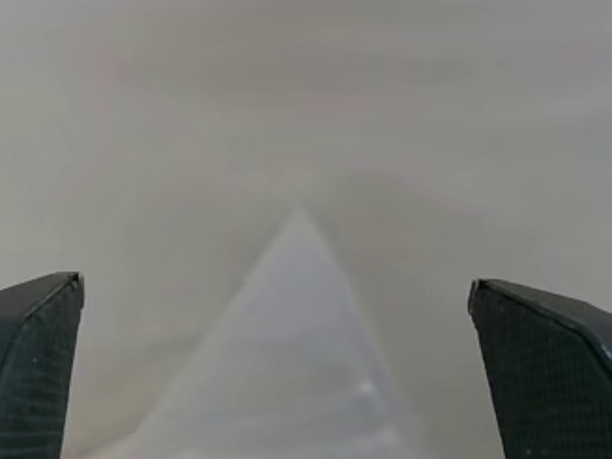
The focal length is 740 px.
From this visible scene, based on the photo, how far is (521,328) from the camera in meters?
0.09

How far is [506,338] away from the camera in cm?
9.5

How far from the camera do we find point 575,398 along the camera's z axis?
0.08 metres

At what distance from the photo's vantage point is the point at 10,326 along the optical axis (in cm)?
7.0

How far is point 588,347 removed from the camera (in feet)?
0.24

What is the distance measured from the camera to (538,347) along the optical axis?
85mm
